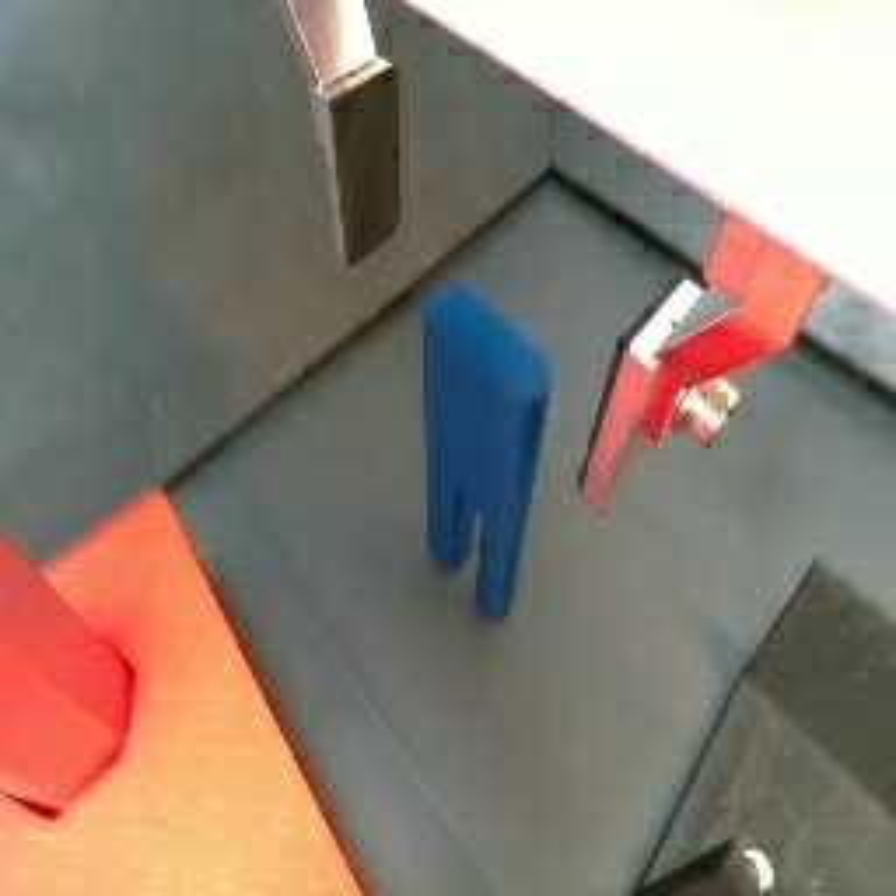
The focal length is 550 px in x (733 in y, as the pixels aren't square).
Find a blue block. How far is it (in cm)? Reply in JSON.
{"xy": [488, 379], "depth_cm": 14.1}
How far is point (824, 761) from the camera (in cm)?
18.5
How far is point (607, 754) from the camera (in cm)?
19.2
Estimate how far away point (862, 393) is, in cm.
27.2
